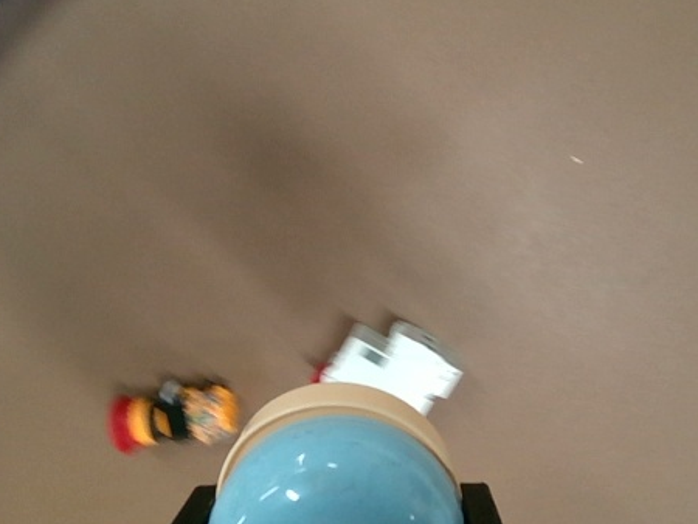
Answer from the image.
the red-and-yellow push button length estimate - 85 mm
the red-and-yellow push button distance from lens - 387 mm
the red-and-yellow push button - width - 40 mm
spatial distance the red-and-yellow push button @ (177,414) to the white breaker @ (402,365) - 150 mm
